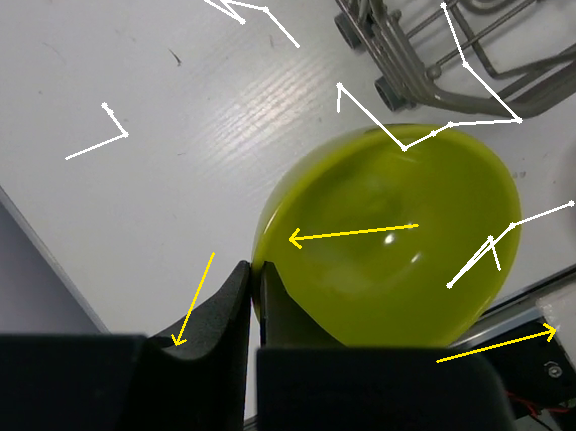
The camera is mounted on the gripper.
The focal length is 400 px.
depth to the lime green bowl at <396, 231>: 19.6 centimetres
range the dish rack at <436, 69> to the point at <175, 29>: 20.4 centimetres
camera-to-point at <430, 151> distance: 15.9 centimetres
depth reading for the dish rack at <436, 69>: 28.5 centimetres
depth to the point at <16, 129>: 35.7 centimetres
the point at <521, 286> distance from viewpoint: 31.9 centimetres
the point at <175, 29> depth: 31.5 centimetres
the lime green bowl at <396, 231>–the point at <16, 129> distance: 35.7 centimetres
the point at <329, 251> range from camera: 19.4 centimetres
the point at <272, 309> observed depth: 9.6 centimetres
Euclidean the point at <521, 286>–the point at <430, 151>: 22.1 centimetres
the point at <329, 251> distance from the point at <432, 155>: 6.5 centimetres
